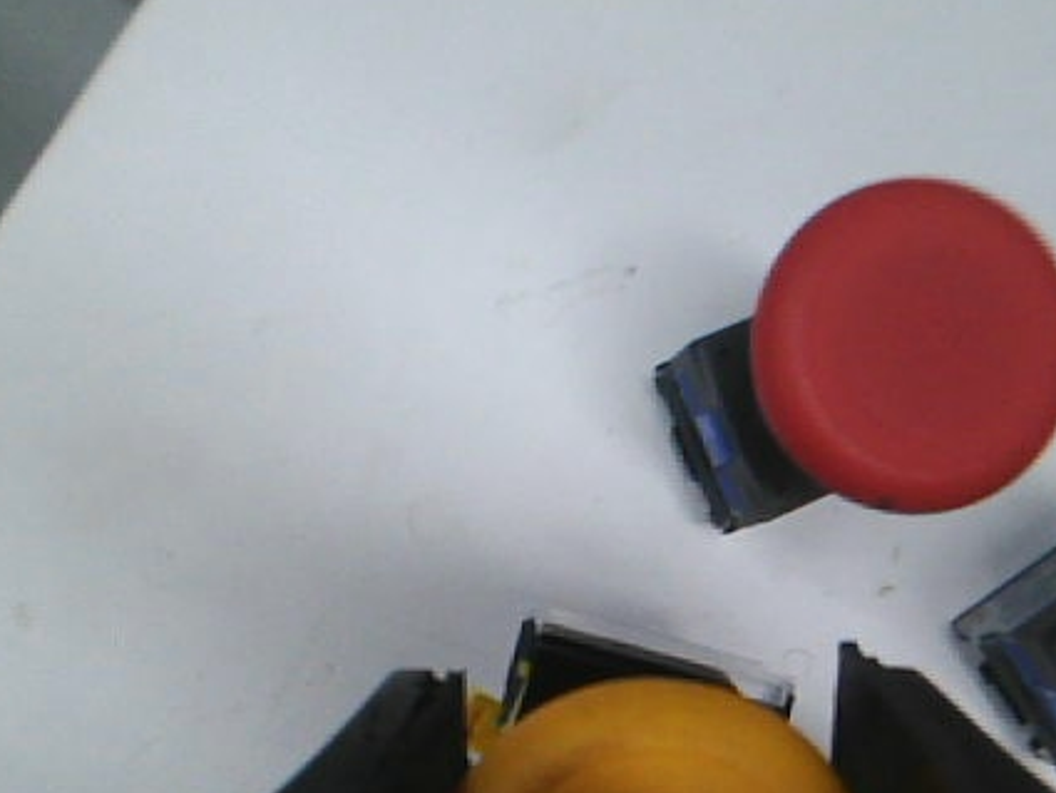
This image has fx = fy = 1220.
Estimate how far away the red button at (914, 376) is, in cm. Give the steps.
Real size: about 3.6 cm
Edge pixels: (914, 180), (914, 510)
Size in pixels = 510 - 180 = 330 px
Depth = focal length * real size / size in pixels = 1220 * 3.6 / 330 = 13.3 cm
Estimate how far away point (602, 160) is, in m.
0.206
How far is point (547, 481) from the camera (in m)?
0.201
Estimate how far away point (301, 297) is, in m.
0.197
